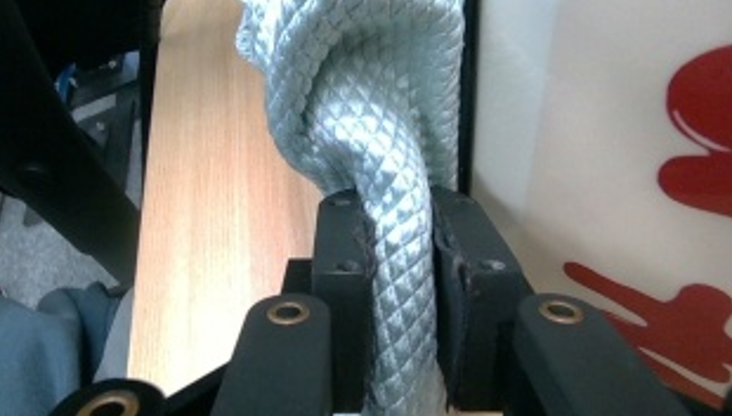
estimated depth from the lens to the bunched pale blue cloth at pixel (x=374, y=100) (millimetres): 91
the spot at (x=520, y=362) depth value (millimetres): 71
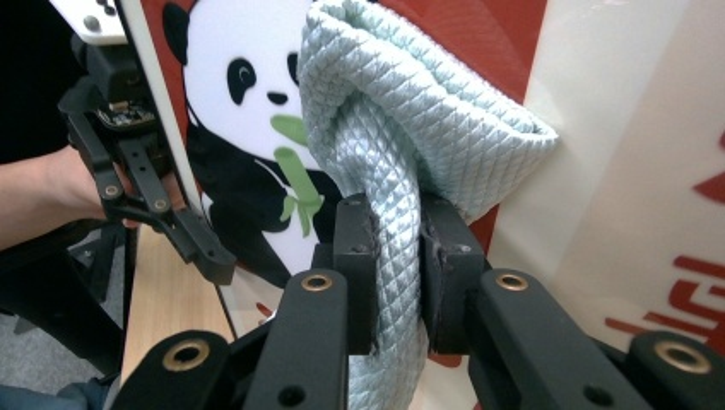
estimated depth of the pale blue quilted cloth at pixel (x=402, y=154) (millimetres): 87
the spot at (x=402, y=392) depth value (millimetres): 89
